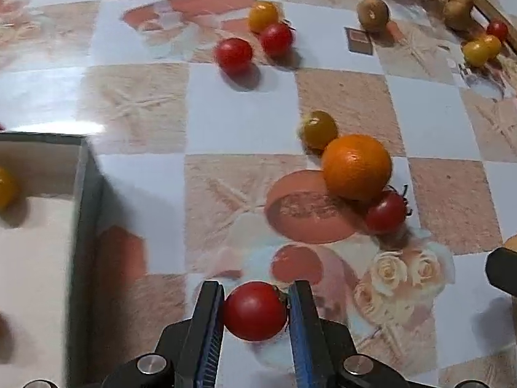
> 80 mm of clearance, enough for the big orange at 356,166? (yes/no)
yes
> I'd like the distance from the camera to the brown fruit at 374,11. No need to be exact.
Looks like 238 mm.
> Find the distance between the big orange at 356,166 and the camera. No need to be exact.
I'd say 178 mm.
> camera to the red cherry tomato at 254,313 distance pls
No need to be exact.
About 111 mm.
